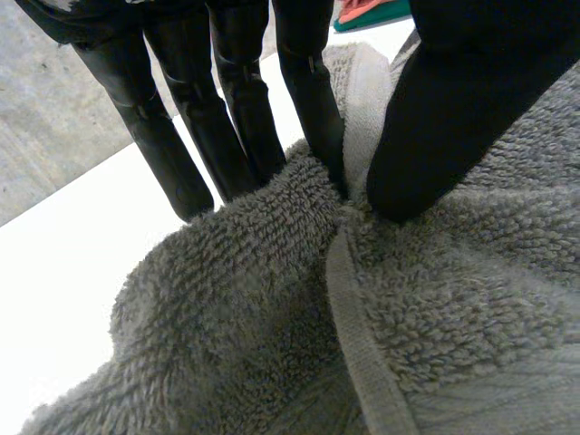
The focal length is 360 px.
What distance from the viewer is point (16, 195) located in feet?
1.640

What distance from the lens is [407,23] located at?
48.3 centimetres

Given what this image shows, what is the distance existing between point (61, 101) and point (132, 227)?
37.6 cm

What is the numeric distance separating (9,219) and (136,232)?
0.359 metres

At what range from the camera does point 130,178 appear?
0.405 metres

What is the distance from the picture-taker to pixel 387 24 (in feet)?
1.724

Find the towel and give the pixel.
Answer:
[227,318]

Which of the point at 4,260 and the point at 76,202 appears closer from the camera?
the point at 4,260

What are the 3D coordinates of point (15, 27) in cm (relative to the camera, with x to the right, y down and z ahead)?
(-37.2, -26.2, 47.9)

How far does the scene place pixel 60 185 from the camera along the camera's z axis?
537mm

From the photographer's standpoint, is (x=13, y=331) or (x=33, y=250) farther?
(x=33, y=250)

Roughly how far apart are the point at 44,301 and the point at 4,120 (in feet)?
1.252

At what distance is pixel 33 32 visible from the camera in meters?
0.492

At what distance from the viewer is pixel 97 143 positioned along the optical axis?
0.567m

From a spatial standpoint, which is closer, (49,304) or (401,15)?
(49,304)

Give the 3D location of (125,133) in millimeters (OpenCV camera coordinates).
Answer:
(-279, -147, 597)

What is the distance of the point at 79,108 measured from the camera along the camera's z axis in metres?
0.544

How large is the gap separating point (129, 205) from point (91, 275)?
0.336 ft
